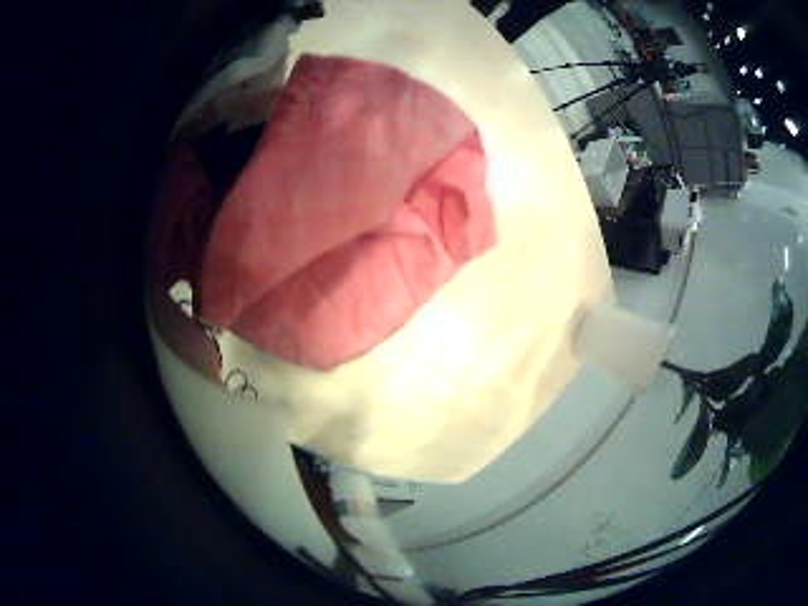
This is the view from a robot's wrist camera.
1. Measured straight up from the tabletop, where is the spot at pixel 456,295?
Its height is 0.0 centimetres.
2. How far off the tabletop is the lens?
It's 22.8 centimetres up.
